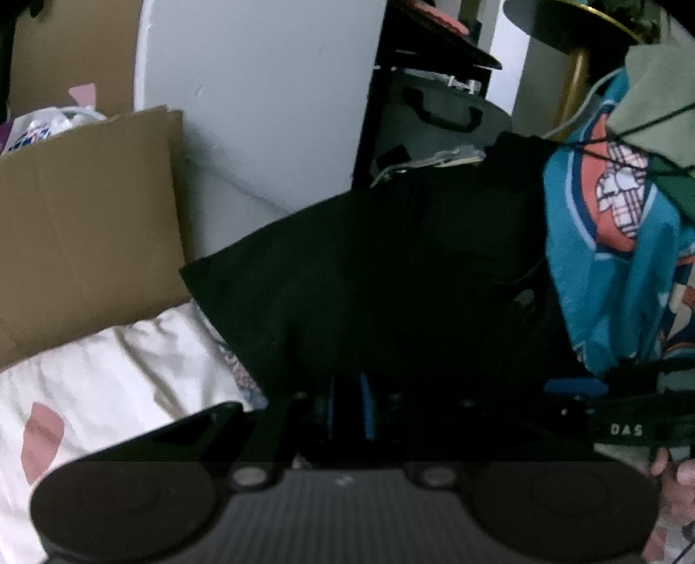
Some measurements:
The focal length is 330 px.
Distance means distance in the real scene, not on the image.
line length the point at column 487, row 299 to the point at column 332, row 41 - 12.9 inches.
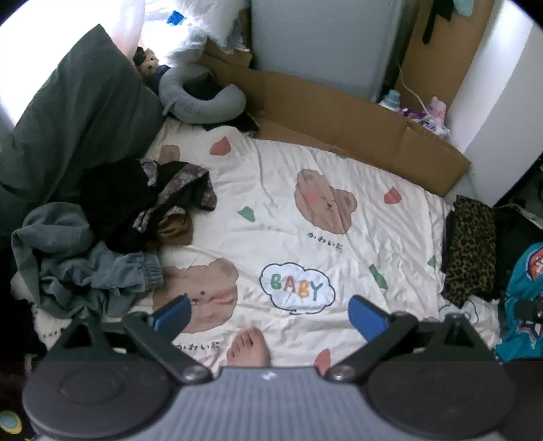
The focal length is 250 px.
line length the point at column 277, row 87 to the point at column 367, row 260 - 26.1 inches.
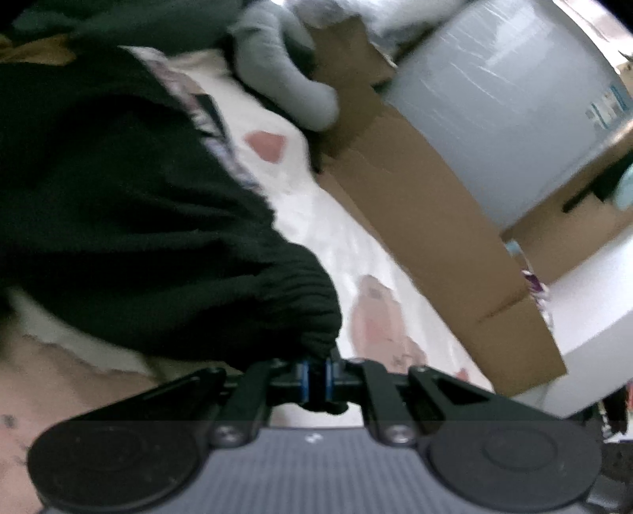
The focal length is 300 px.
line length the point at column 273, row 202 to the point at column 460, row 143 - 18.0 inches.
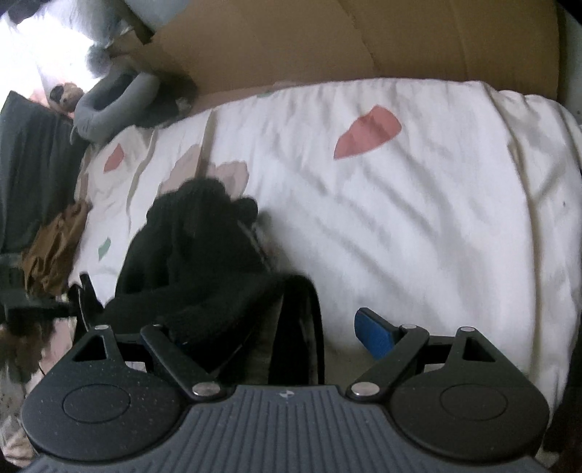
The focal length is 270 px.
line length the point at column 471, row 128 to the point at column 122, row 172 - 24.9 inches.
